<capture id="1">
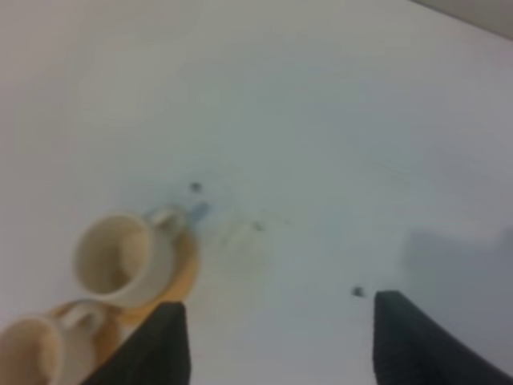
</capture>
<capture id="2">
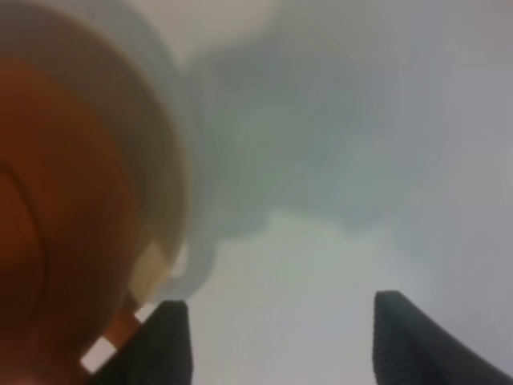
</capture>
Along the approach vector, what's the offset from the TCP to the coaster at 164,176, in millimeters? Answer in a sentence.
The fingertips would draw even with the coaster at 164,176 after a forward move of 50 millimeters.
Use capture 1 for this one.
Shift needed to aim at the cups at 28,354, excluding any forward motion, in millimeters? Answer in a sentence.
The alignment correction needed for the cups at 28,354 in the gripper's frame is 131 millimeters to the left and 121 millimeters down.
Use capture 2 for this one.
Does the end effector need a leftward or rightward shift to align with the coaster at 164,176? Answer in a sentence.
To reach the coaster at 164,176, the hand has to go left.
